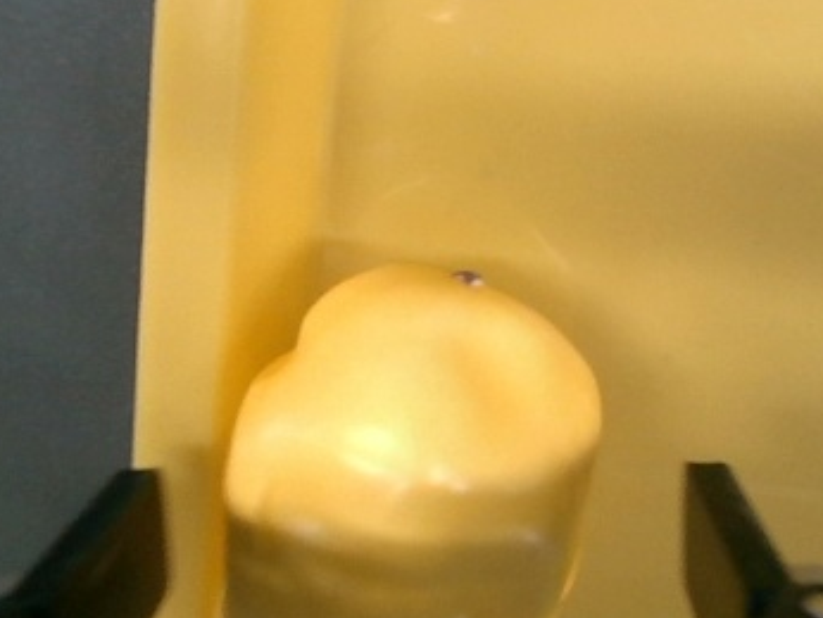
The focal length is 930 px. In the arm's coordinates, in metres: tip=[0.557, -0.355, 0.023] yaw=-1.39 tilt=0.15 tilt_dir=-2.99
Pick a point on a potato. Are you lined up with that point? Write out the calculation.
Potato: pixel (407, 493)
Going straight down, the gripper lands at: (427, 529)
Offset right in the image ≈ -0.001 m
Offset up in the image ≈ 0.023 m
Image right, in the arm's axes = (cos(yaw), sin(yaw)) = (cos(-1.39), sin(-1.39)) = (0.180, -0.984)
Image up, in the arm's axes = (-sin(yaw), cos(yaw)) = (0.984, 0.180)
Move = offset right · image right + offset up · image up = -0.001 · (0.180, -0.984) + 0.023 · (0.984, 0.180) = (0.022, 0.005) m
Goal = tip + move = (0.557, -0.355) + (0.022, 0.005) = (0.579, -0.350) m
Length of the move = √(0.022² + 0.005²) = 0.023 m
Lined up (within 0.02 m)? 0.023 ≥ 0.02, so no
